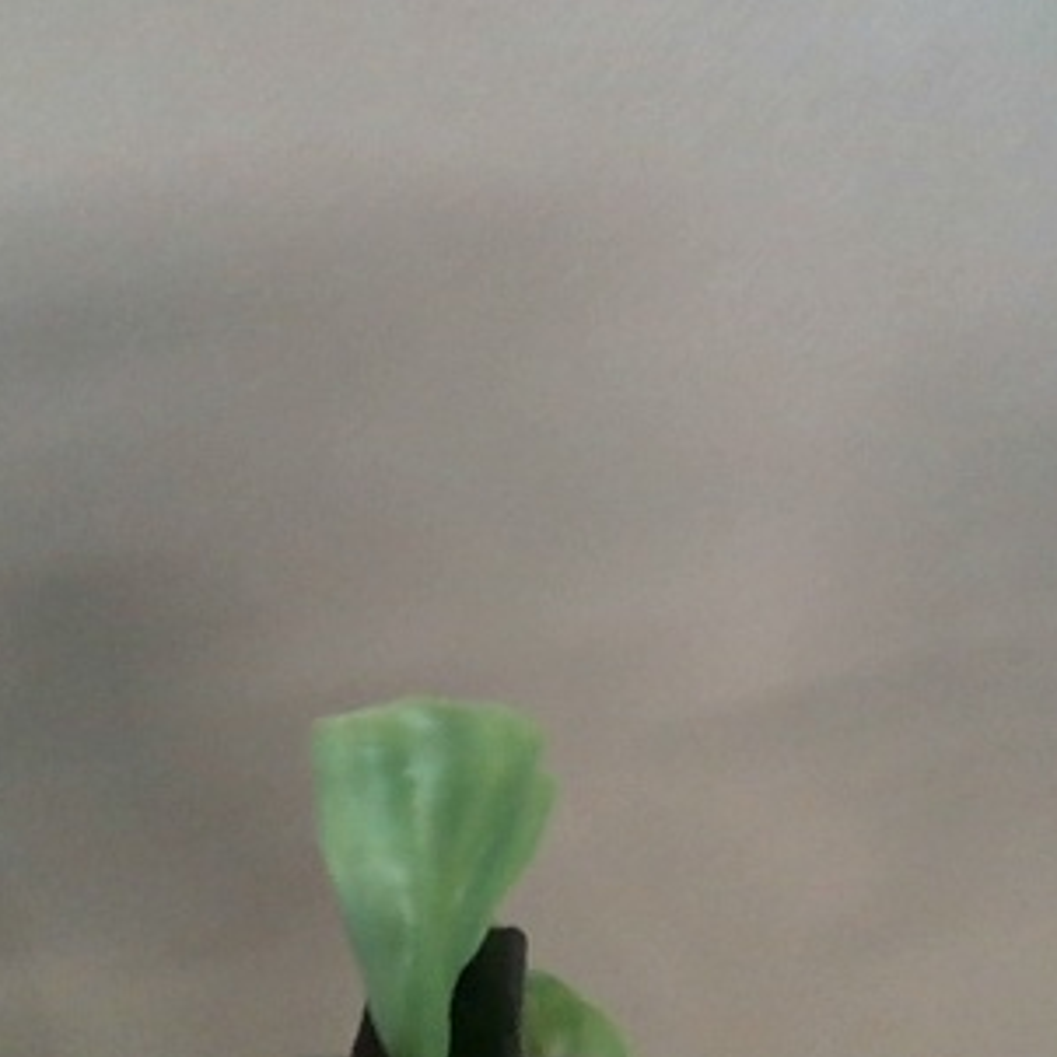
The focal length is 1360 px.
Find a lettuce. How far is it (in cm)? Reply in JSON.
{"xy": [435, 862], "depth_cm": 14.3}
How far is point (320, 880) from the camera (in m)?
0.302
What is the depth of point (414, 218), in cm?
25.9
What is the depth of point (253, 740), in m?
0.293
